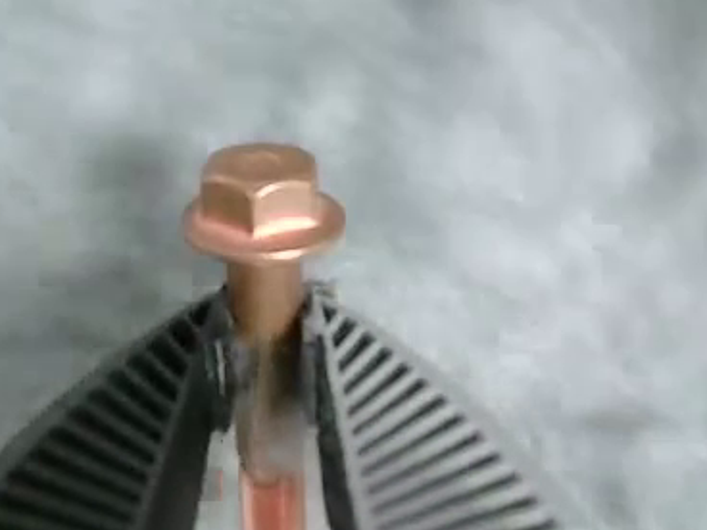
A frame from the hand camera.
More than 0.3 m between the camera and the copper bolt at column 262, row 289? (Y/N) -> N.
